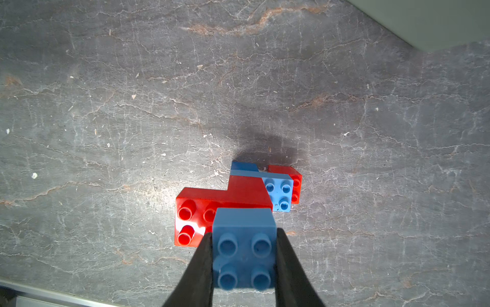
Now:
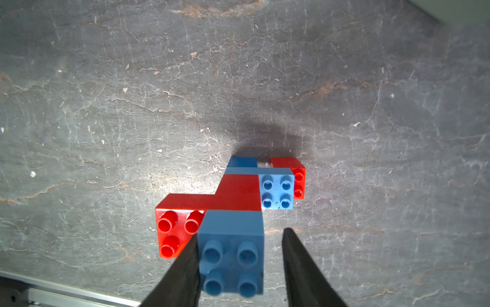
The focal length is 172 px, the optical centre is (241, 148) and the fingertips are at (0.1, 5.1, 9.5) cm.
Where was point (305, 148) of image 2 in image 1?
[301, 155]
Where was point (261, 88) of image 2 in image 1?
[261, 99]
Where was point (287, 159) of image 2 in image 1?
[283, 166]
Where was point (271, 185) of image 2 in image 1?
[272, 187]
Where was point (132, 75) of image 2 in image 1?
[141, 83]
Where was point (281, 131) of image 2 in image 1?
[279, 138]
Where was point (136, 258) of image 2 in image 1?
[134, 263]
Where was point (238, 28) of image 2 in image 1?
[241, 45]
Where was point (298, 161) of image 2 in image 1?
[293, 168]
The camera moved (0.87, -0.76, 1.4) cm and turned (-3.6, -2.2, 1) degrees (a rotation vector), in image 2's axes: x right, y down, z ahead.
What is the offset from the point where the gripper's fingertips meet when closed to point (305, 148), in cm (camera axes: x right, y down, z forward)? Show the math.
Match in image 1: (301, 155)
Lens distortion: small
With the camera's turn undone = (301, 155) rotated by (3.6, 2.2, -1) degrees = (309, 143)
Parallax in y = 143 - 148 = -5 px, too small to triangulate
Depth by eye ≈ 20.9 cm
Right of the camera = (x - centre x) × depth / focal length = (305 - 241) × 20.9 / 172 = 7.8 cm
Down from the camera = (y - centre y) × depth / focal length = (148 - 148) × 20.9 / 172 = 0.0 cm
Offset = (right, down, depth) - fingertips = (7.8, 0.0, 20.9) - (0.1, 5.1, 9.5) = (7.7, -5.1, 11.4) cm
Between the fingers? no
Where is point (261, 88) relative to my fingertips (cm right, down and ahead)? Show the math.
Match in image 1: (261, 99)
Lens distortion: small
With the camera's turn undone = (261, 99) rotated by (3.6, 2.2, -1) degrees = (267, 86)
Parallax in x = 267 - 261 = 6 px, too small to triangulate
Depth by eye ≈ 19.7 cm
Right of the camera ≈ 2.4 cm
Down from the camera ≈ -6.4 cm
Offset = (right, down, depth) - fingertips = (2.4, -6.4, 19.7) - (0.1, 5.1, 9.5) = (2.3, -11.5, 10.2) cm
Between the fingers? no
